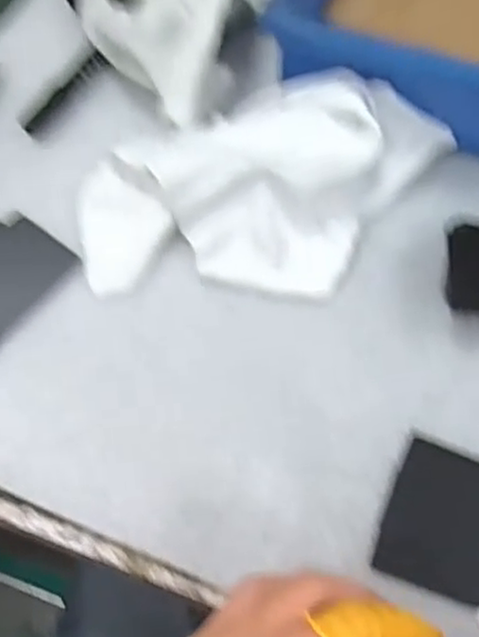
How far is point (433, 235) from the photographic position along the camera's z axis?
0.415 m

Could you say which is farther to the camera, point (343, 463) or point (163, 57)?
point (163, 57)

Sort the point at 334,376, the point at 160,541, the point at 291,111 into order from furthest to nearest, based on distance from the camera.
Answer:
1. the point at 291,111
2. the point at 334,376
3. the point at 160,541

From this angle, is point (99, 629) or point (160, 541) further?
point (99, 629)

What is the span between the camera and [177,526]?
32.6cm

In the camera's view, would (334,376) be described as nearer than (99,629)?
Yes

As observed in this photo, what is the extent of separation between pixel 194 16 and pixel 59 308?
0.599 feet

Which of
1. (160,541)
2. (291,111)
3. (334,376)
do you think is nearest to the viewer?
(160,541)

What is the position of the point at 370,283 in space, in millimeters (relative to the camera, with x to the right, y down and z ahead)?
(71, -18, 396)

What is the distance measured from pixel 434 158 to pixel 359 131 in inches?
1.88

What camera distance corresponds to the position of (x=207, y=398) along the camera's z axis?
356mm

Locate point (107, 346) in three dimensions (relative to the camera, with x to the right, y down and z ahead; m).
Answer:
(-0.071, 0.015, 0.366)

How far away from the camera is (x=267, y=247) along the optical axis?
39.5 cm

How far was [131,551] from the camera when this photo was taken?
0.321 meters

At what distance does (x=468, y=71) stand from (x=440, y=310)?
0.124 metres

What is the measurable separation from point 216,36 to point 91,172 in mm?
105

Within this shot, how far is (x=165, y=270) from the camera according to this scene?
0.388 metres

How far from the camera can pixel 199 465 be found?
1.113ft

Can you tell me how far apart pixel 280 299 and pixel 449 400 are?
10.1cm

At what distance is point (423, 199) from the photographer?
0.418 meters

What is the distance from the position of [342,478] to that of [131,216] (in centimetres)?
18.8

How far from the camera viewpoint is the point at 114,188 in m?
0.414

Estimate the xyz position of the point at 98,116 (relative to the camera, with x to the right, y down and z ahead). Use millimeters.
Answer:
(-89, -126, 442)
